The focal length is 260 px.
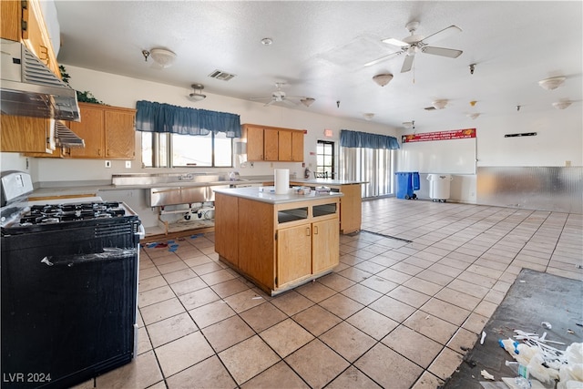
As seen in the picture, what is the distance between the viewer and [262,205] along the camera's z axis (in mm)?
2459

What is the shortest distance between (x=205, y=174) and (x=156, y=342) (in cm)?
373

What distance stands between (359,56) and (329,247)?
267 centimetres

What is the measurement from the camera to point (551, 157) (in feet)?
23.2

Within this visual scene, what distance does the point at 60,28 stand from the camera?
2.91m

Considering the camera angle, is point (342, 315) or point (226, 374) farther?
point (342, 315)

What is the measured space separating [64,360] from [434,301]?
109 inches

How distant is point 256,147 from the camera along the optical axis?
5738 millimetres

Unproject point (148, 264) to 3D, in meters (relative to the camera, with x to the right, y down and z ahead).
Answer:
(-1.82, 0.89, 3.26)

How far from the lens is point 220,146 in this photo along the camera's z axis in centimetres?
562

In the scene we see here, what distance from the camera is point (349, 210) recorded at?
15.5 feet

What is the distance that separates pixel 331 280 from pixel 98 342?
206 cm

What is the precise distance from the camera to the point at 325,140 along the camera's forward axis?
7.73 m

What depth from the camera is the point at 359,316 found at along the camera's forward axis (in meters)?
2.16

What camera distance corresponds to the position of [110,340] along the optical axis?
1.57 metres

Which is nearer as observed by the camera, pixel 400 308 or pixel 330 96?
pixel 400 308

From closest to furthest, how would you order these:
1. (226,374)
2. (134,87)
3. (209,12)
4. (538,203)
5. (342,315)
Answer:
1. (226,374)
2. (342,315)
3. (209,12)
4. (134,87)
5. (538,203)

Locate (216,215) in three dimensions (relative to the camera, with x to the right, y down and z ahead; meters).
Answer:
(-0.96, 0.27, 3.29)

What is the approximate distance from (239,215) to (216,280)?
2.47 feet

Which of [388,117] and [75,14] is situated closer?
[75,14]

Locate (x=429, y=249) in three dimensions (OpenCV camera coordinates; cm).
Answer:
(208, 82, 387)

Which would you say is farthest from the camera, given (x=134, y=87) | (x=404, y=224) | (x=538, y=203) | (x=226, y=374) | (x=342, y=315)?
(x=538, y=203)

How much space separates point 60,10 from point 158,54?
37.1 inches
